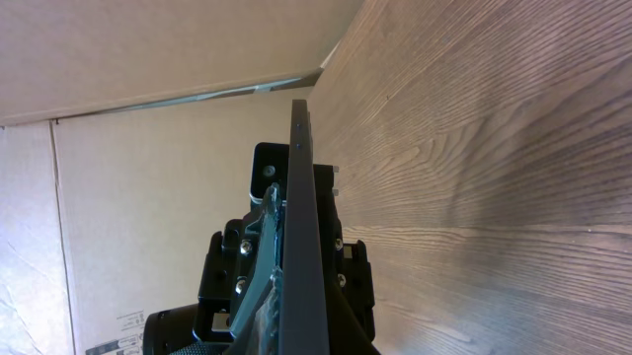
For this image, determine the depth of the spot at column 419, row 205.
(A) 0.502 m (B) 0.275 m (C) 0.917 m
A
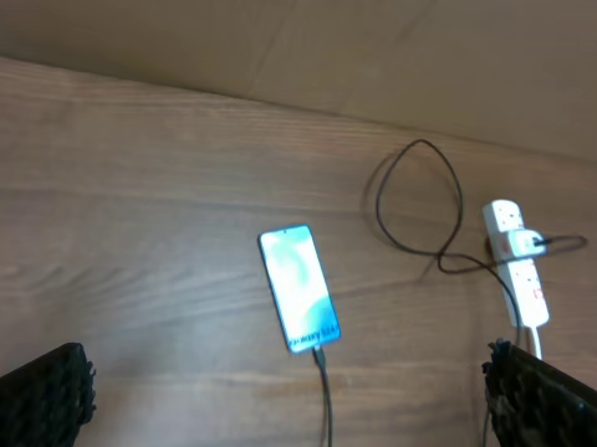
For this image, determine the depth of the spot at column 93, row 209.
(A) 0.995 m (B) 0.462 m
B
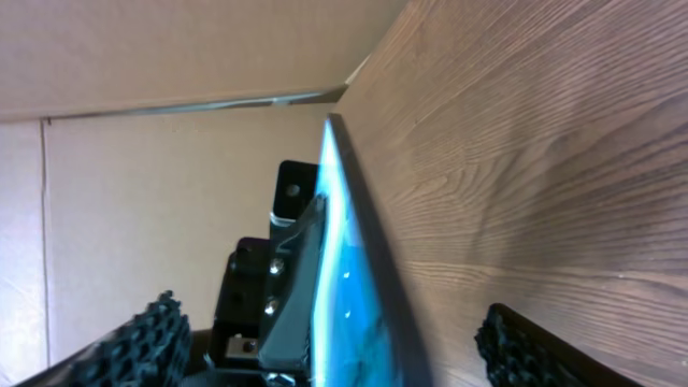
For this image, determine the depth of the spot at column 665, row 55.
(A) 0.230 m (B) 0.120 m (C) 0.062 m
A
